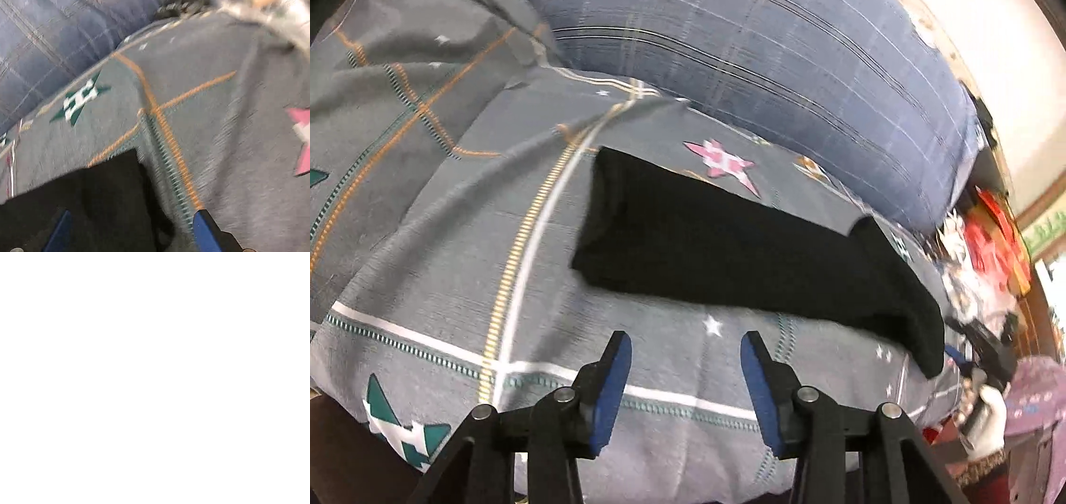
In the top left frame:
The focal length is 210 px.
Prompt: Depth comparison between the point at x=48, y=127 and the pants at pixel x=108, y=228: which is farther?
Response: It would be the point at x=48, y=127.

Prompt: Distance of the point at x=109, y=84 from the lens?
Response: About 0.279 metres from the camera.

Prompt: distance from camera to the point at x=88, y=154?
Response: 0.211 metres from the camera.

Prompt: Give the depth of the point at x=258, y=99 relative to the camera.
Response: 0.190 metres or so.

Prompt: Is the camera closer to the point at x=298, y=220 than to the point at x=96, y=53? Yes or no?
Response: Yes

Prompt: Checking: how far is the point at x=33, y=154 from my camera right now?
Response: The depth is 0.252 metres.

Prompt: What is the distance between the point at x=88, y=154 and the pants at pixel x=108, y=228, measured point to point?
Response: Close to 0.087 metres.

